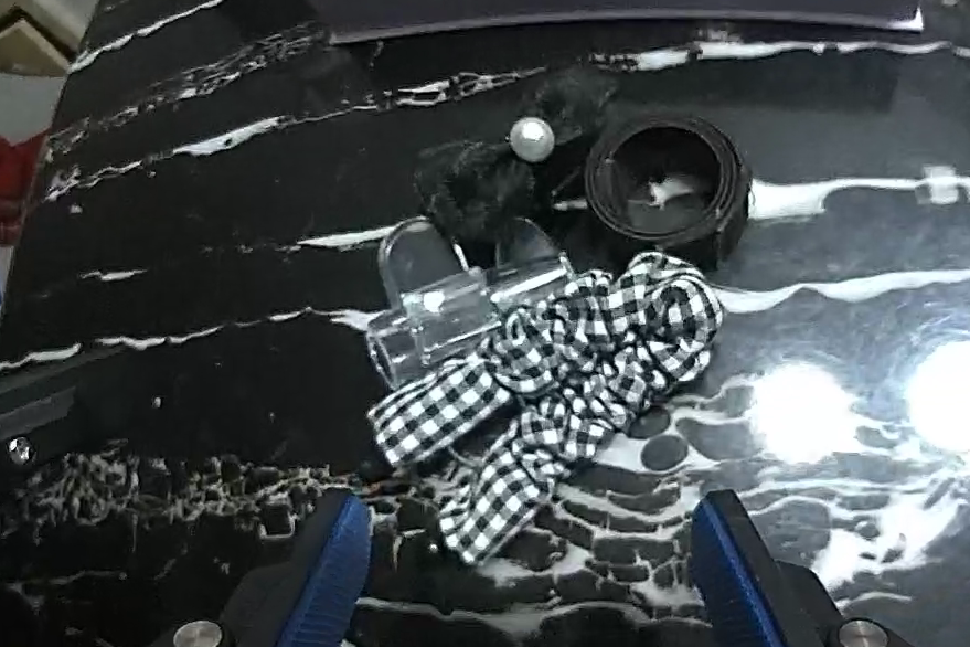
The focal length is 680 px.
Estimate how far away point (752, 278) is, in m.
0.18
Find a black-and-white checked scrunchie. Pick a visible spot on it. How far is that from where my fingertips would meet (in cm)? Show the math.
Where the fingertips would meet: at (537, 509), depth ≈ 12.9 cm
Black-and-white checked scrunchie: at (596, 352), depth ≈ 16.3 cm
Forward = object depth - fingertip depth = 16.3 - 12.9 = 3.4 cm
Right of the fingertips ≈ 1.4 cm
Down from the fingertips ≈ -2.9 cm
Straight-line distance = √(forward² + right² + down²) = √(3.4² + 1.4² + (-2.9)²) = 4.7 cm
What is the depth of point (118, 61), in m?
0.31
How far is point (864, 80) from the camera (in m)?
0.19
